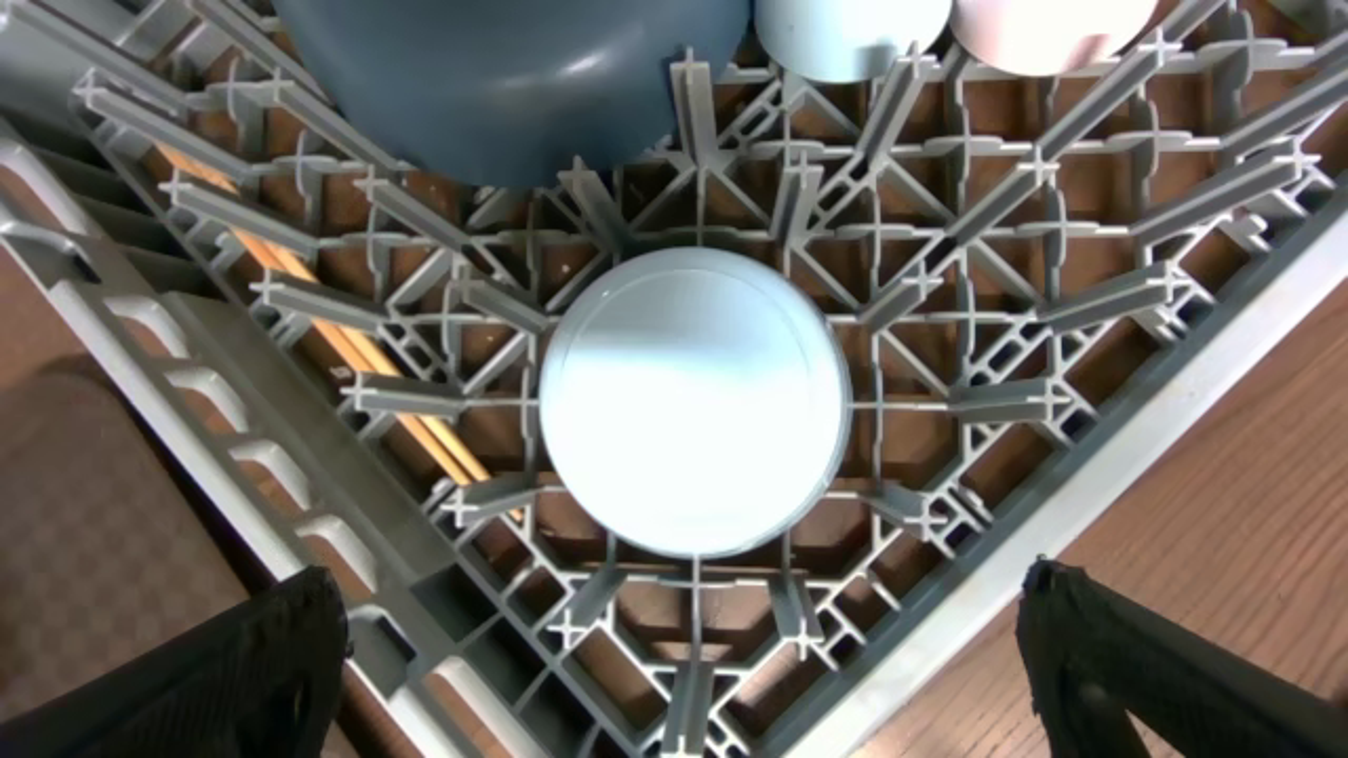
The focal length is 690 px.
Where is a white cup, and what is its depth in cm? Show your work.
Location: (835, 41)
Edge pixels: (761, 41), (934, 41)
Size in the image = 934 - 761 = 173 px
True size ≈ 6.4 cm
Distance = focal length × true size / size in the image = 690 × 6.4 / 173 = 25.5 cm
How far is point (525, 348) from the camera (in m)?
0.310
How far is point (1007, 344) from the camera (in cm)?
28.5
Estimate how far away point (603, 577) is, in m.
0.278
